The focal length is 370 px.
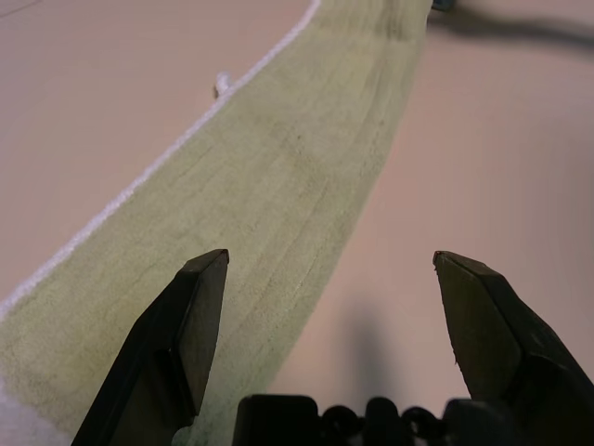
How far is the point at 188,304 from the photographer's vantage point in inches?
3.49

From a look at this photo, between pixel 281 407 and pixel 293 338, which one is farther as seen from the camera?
pixel 293 338

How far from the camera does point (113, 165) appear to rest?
214 millimetres

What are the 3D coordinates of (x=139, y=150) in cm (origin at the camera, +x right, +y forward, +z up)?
(-9.8, 22.3, 4.6)

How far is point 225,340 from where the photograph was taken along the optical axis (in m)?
0.157

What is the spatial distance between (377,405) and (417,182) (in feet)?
0.602

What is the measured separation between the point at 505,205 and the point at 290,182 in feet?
0.428

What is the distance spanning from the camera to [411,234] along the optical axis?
20.1 centimetres

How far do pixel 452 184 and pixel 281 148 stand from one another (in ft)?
0.359

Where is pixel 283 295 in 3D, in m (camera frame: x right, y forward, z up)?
(-0.007, 0.172, -0.033)

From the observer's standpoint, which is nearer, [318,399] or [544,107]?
[318,399]

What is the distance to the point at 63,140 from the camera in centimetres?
22.4

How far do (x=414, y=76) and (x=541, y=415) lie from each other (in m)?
0.286

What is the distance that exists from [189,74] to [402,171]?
176 millimetres

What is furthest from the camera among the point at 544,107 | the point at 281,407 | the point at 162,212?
the point at 544,107

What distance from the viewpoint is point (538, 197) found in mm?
226

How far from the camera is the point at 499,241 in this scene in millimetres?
203

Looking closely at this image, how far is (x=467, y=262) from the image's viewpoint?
107 mm

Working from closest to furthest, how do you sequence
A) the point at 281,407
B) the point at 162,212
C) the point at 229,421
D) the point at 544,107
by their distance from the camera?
the point at 281,407 < the point at 229,421 < the point at 162,212 < the point at 544,107

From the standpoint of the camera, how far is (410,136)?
25.4 cm

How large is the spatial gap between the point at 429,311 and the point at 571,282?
0.270ft

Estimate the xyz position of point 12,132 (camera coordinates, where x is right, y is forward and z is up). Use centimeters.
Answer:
(-17.9, 22.5, 5.8)

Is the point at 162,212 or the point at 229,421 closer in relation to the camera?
the point at 229,421
